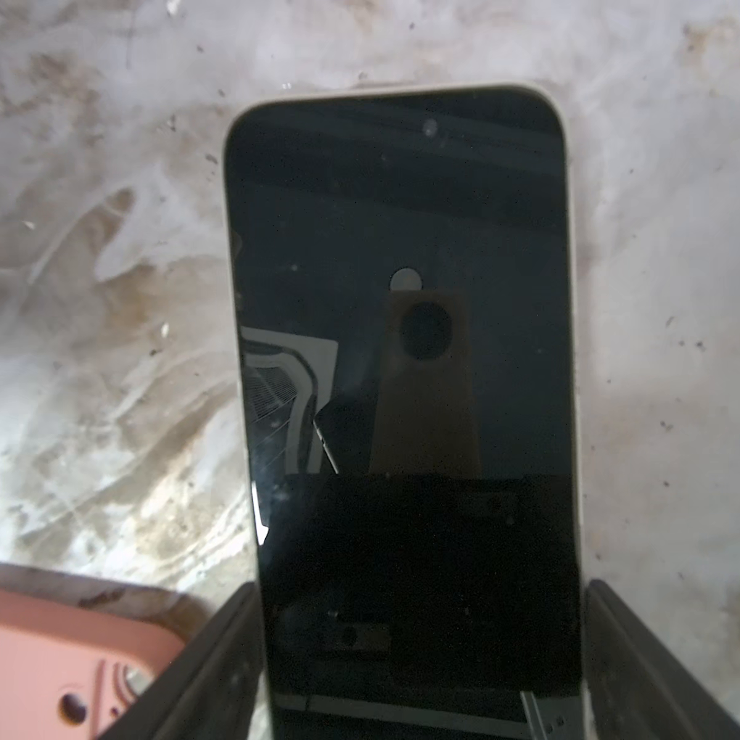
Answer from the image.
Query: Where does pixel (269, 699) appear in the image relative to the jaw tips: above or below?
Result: below
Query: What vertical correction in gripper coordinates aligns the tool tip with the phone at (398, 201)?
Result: 3.0 inches up
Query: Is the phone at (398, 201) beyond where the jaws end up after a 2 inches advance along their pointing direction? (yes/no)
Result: no
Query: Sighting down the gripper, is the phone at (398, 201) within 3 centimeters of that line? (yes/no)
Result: no
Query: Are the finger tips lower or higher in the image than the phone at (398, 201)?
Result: lower
